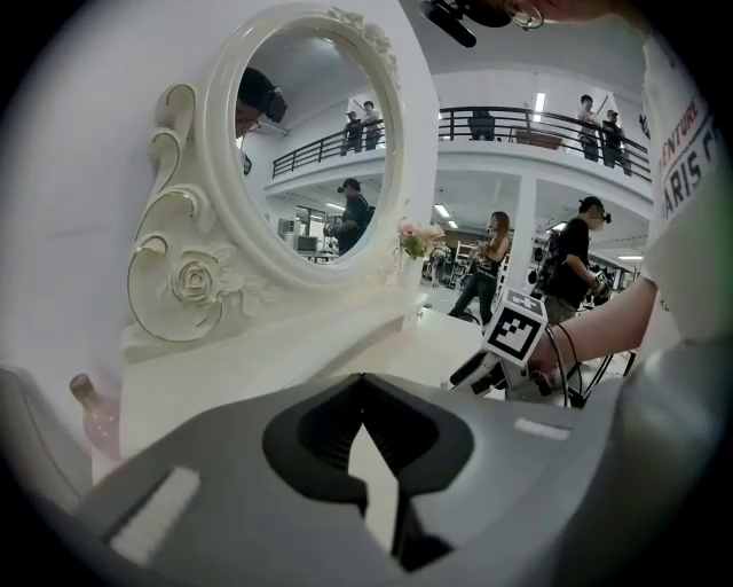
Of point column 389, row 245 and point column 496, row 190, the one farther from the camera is point column 496, row 190.
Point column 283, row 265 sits 9.9 in from the camera.
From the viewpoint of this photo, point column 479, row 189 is 113.7 in away.
